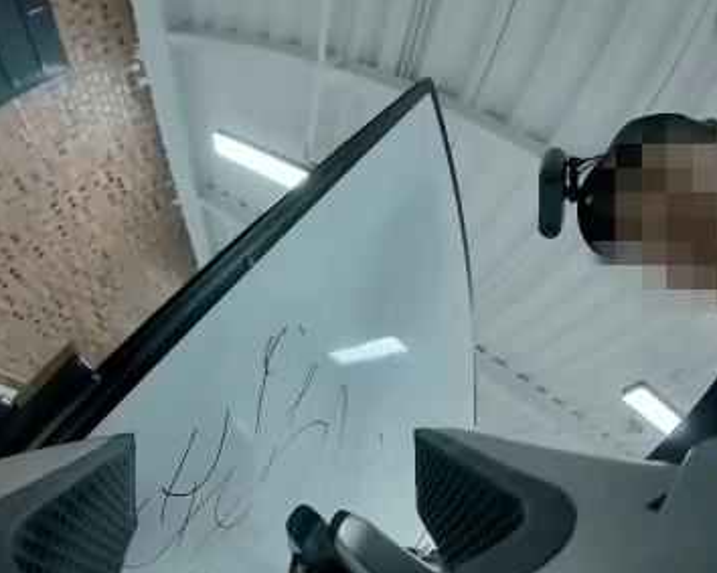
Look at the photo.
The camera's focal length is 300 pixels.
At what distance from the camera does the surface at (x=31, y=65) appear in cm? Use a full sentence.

The surface at (x=31, y=65) sits 56 cm from the camera.

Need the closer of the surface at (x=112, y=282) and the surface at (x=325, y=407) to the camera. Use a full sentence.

In the depth comparison of the surface at (x=112, y=282) and the surface at (x=325, y=407), the closer one is the surface at (x=325, y=407).

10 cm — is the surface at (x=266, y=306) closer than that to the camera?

No

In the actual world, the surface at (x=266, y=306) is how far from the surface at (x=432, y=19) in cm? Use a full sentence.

The surface at (x=266, y=306) and the surface at (x=432, y=19) sit about 174 cm from each other.

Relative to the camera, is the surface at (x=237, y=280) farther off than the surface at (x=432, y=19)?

No

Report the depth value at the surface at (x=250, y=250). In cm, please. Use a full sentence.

Measured from the camera, the surface at (x=250, y=250) is 20 cm away.

